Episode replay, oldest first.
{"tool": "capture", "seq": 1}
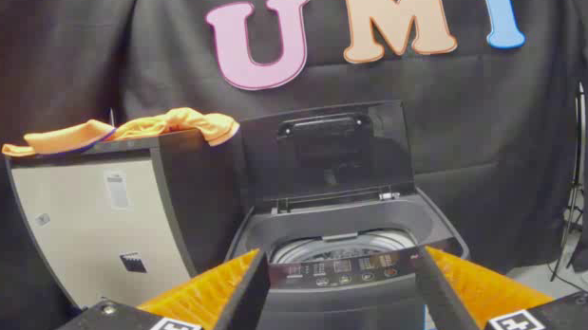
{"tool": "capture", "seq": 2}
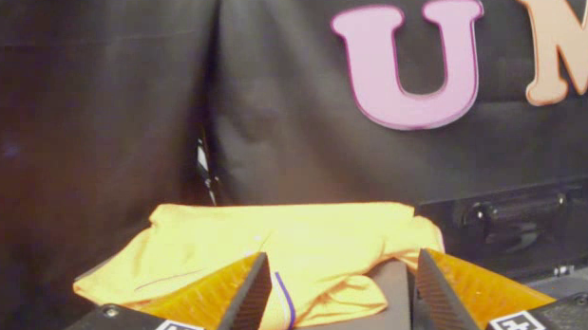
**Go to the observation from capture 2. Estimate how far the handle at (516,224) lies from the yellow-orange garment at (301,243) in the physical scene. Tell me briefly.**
About 349 mm apart.

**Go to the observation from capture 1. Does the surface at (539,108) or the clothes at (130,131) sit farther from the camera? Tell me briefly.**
the surface at (539,108)

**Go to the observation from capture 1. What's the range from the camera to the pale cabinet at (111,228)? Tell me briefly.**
Approximately 400 mm.

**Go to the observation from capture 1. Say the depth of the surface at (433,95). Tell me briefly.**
Somewhere near 795 mm.

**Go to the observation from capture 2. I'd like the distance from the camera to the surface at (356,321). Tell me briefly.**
Approximately 239 mm.

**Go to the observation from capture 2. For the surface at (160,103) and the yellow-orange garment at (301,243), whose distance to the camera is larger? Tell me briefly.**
The surface at (160,103) is farther.

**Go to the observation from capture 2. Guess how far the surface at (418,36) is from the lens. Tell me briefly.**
About 536 mm from the camera.

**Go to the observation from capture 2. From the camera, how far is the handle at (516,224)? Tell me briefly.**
Approximately 405 mm.

